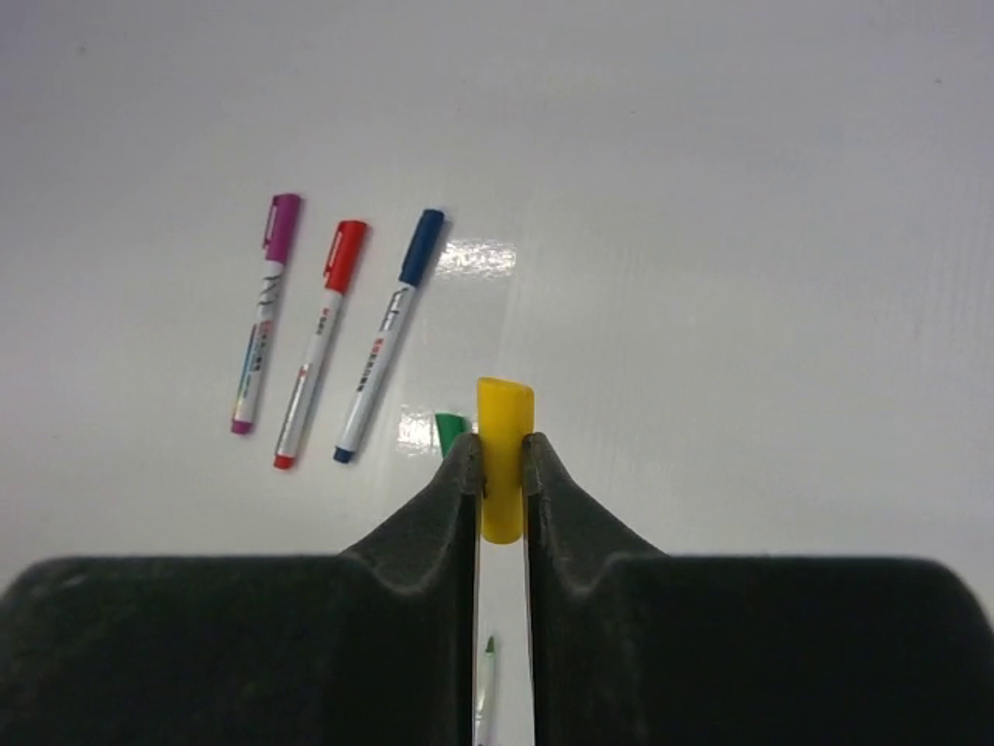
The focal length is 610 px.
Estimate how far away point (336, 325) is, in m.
0.34
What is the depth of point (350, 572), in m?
0.04
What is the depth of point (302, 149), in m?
0.36
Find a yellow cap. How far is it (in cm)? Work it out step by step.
Pixel: (503, 420)
Endpoints: (505, 379), (505, 544)
Apparent span = 544 - 379 = 165 px
Real span ≈ 3.7 cm
Depth = focal length * real span / apparent span = 610 * 3.7 / 165 = 13.7 cm
